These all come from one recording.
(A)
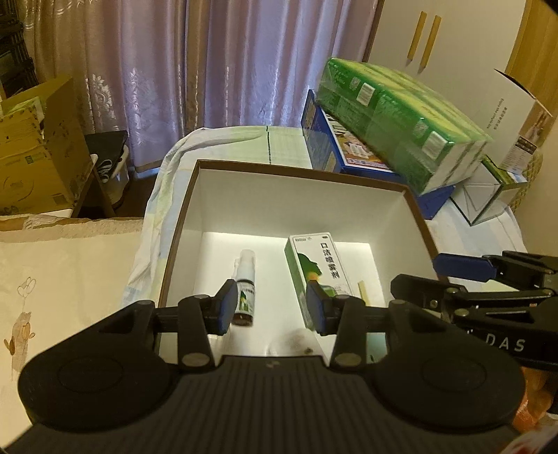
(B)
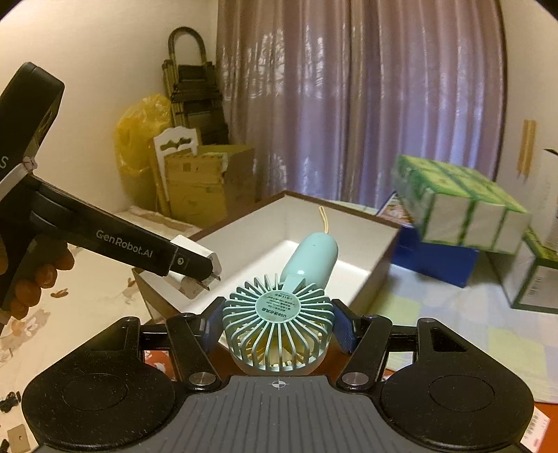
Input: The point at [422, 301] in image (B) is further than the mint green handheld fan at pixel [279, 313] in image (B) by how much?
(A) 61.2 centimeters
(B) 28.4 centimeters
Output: B
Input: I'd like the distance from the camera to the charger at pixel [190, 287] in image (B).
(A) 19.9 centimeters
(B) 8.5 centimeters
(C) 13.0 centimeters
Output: A
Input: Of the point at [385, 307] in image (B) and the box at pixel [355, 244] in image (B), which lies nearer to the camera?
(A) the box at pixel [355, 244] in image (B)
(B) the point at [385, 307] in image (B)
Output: B
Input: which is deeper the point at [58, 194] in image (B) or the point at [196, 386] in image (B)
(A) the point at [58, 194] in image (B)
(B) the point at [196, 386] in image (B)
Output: A
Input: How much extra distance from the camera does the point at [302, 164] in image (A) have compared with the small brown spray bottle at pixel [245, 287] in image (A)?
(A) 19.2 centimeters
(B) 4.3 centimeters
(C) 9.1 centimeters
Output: A
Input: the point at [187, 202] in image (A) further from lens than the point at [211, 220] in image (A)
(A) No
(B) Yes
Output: A
